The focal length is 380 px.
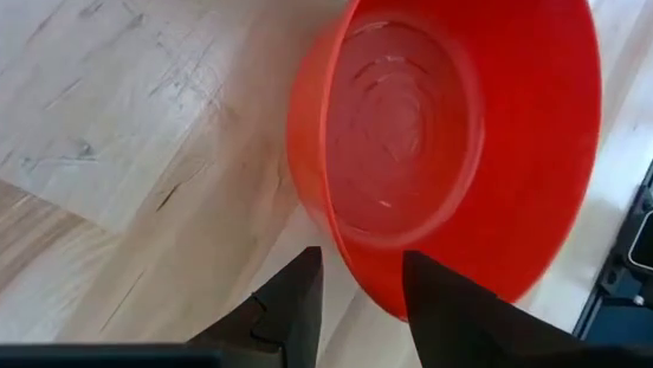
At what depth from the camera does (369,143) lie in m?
0.146

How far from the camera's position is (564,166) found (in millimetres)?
149

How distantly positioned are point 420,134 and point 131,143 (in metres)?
0.105

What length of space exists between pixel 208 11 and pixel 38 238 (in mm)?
83

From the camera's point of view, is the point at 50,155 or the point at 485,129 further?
the point at 485,129

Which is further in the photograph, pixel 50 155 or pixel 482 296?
pixel 50 155

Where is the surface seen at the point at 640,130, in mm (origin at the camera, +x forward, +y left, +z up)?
(274, -227, 38)

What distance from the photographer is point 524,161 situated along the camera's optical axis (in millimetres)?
158

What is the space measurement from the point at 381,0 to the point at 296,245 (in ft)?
0.306

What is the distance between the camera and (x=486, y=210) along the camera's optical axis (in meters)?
0.160

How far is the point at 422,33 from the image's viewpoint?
14.9 cm

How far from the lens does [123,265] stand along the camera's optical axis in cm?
11.6

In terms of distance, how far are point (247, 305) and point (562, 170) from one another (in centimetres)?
13.7

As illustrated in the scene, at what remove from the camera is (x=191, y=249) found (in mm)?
126

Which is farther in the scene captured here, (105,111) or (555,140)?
(555,140)

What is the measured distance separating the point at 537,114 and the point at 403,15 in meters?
0.067

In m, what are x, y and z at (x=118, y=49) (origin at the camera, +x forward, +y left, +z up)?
(0.110, 0.059, 0.038)

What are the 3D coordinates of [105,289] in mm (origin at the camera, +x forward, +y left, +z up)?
(113, 66, -32)

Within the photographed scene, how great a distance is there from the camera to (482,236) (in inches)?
6.10

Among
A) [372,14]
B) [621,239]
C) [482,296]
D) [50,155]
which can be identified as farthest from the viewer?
[621,239]

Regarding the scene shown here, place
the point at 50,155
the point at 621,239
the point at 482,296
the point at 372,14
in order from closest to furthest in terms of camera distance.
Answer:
the point at 482,296 → the point at 50,155 → the point at 372,14 → the point at 621,239

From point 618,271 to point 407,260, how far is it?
0.811 feet

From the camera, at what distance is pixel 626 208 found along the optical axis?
0.895 ft
